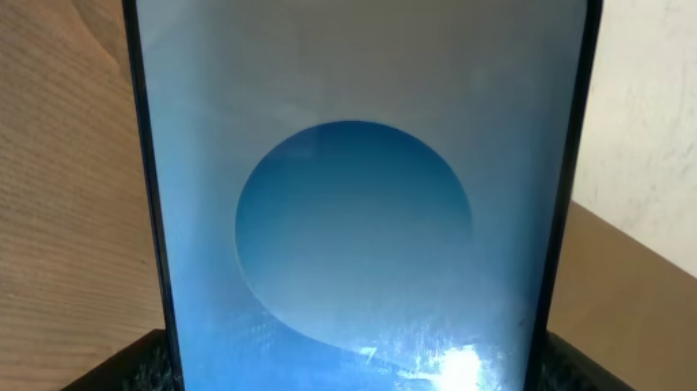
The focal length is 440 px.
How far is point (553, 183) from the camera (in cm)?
7.7
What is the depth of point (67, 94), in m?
0.17
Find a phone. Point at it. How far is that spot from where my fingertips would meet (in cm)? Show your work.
Where the fingertips would meet: pixel (353, 356), depth ≈ 9.5 cm
Phone: pixel (362, 84), depth ≈ 7.2 cm
Forward = object depth - fingertip depth = 7.2 - 9.5 = -2.3 cm
Right of the fingertips ≈ 0.2 cm
Down from the fingertips ≈ -5.3 cm
Total distance = sqrt(forward^2 + right^2 + down^2) = sqrt((-2.3)^2 + 0.2^2 + (-5.3)^2) = 5.8 cm
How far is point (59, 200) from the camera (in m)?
0.20
